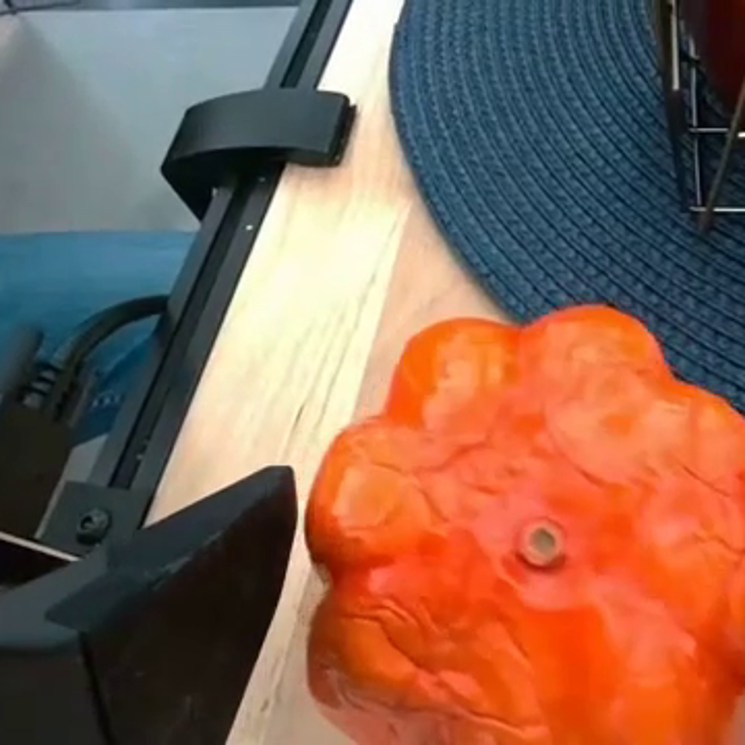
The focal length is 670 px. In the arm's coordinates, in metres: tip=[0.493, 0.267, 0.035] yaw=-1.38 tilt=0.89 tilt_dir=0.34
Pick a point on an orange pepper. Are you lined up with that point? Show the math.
Orange pepper: at (551, 549)
Where the gripper would land if lowered vertically: (532, 489)
Offset right in the image ≈ 0.003 m
Offset up in the image ≈ -0.015 m
Image right, in the arm's axes = (cos(yaw), sin(yaw)) = (cos(-1.38), sin(-1.38)) = (0.190, -0.982)
Image up, in the arm's axes = (-sin(yaw), cos(yaw)) = (0.982, 0.190)
Move = offset right × image right + offset up × image up = 0.003 × (0.190, -0.982) + (-0.015) × (0.982, 0.190) = (-0.014, -0.006) m
Goal = tip + move = (0.493, 0.267) + (-0.014, -0.006) = (0.479, 0.261) m
Length of the move = √((-0.014)² + (-0.006)²) = 0.015 m
Lined up (within 0.02 m)? 0.015 < 0.02, so yes
